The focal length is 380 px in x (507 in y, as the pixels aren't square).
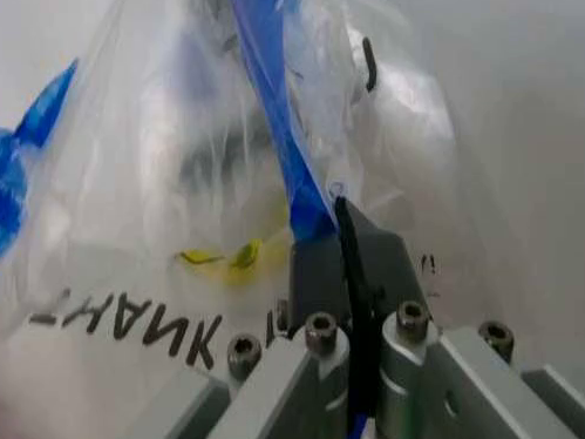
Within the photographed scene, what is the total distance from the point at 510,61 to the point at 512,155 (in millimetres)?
72

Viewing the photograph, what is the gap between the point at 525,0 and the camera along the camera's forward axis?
0.337m

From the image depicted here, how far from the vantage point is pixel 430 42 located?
1.202ft

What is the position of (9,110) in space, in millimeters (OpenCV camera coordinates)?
(-379, -109, 514)

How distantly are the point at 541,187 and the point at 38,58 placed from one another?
59.3 cm

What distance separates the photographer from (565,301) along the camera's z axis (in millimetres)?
428

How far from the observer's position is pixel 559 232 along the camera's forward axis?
402 millimetres

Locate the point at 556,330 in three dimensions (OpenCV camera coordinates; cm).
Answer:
(31.4, 9.9, 44.4)

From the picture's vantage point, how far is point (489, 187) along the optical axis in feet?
1.318

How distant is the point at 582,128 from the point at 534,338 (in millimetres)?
196

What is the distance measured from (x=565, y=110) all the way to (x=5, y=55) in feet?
2.108

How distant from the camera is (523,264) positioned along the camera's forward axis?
423mm

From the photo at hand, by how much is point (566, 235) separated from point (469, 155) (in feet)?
0.416

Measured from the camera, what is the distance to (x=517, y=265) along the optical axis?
425 millimetres

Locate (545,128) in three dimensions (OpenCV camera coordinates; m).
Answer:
(0.250, -0.067, 0.369)

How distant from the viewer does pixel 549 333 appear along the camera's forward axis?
0.447 m

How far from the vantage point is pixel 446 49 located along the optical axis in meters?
0.366

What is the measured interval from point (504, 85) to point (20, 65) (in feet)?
1.850

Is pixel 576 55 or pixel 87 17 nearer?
pixel 576 55
